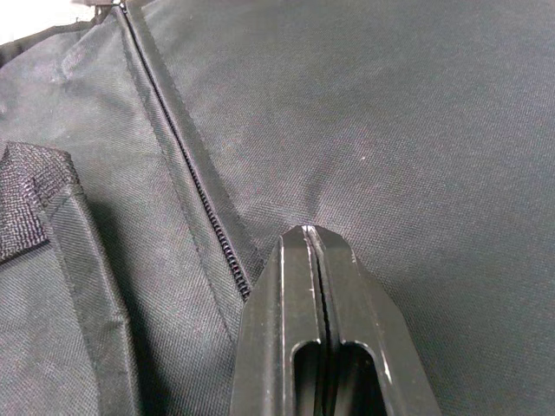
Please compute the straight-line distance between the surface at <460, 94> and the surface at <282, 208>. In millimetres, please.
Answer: Roughly 77 mm in a straight line.
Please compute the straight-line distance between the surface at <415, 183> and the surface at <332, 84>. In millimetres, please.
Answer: Roughly 53 mm in a straight line.
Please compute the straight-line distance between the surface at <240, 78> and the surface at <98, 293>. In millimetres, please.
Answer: Roughly 98 mm in a straight line.
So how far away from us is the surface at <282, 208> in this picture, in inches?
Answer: 4.3 in from the camera.
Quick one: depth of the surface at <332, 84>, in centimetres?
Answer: It's about 13.2 cm away.
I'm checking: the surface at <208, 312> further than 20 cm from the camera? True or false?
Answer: False.
